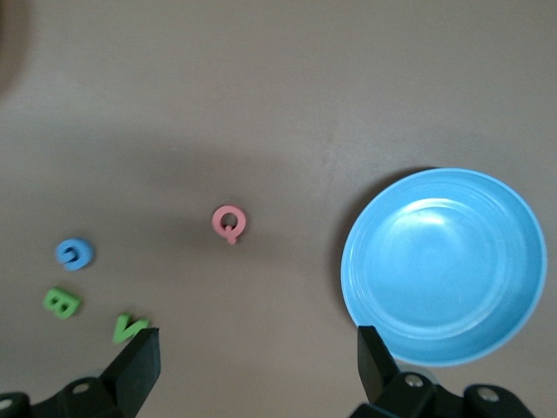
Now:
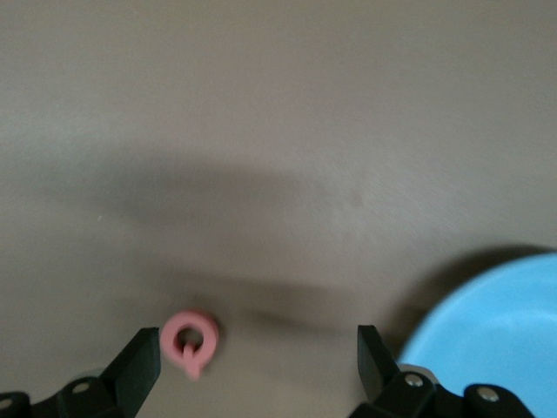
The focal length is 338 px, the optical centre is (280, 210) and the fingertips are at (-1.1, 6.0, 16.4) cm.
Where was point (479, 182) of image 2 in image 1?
[405, 128]
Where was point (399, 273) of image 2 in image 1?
[354, 185]
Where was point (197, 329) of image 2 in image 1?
[234, 214]
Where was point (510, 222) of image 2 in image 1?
[421, 152]
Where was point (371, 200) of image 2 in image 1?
[339, 138]
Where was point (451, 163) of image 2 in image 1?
[388, 116]
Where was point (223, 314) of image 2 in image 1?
[249, 209]
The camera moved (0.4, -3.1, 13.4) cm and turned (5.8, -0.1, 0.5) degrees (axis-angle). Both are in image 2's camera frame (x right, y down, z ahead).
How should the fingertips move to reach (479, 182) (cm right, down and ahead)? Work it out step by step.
Match in image 1: (405, 128)
Lens distortion: small
With the camera's turn undone = (405, 128) rotated by (-5.8, 0.1, -0.5) degrees = (403, 162)
Disparity in x = 403 - 479 = -76 px
Pixels from centre = 403 - 280 = 123 px
Depth = (focal length · move right - pixels from centre · move ahead) / disparity = (338 · 0.4 - 123 · 13.4) / (-76) = (135.2 - 1648.2) / (-76) = -1513 / (-76) = 19.9 cm
Right of the camera = (x - centre x) · depth / focal length = (479 - 280) · 19.9 / 338 = 11.7 cm
Down from the camera = (y - centre y) · depth / focal length = (182 - 210) · 19.9 / 338 = -1.6 cm
Offset = (right, down, depth) - fingertips = (11.7, -1.6, 19.9) - (-1.1, 6.0, 16.4) = (12.8, -7.6, 3.5) cm
Would closing now pinch that exact spot? no
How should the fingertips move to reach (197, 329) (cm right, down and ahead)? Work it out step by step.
Match in image 1: (234, 214)
Lens distortion: small
With the camera's turn undone = (234, 214) rotated by (-5.8, 0.1, -0.5) degrees = (234, 249)
Disparity in y = 249 - 329 = -80 px
Pixels from centre = 249 - 210 = 39 px
Depth = (focal length · move down - pixels from centre · move ahead) / disparity = (338 · (-3.1) - 39 · 13.4) / (-80) = (-1047.8 - 522.6) / (-80) = -1570.4 / (-80) = 19.6 cm
Right of the camera = (x - centre x) · depth / focal length = (197 - 280) · 19.6 / 338 = -4.8 cm
Down from the camera = (y - centre y) · depth / focal length = (329 - 210) · 19.6 / 338 = 6.9 cm
Offset = (right, down, depth) - fingertips = (-4.8, 6.9, 19.6) - (-1.1, 6.0, 16.4) = (-3.7, 0.9, 3.2) cm
Would closing now pinch that exact spot? no
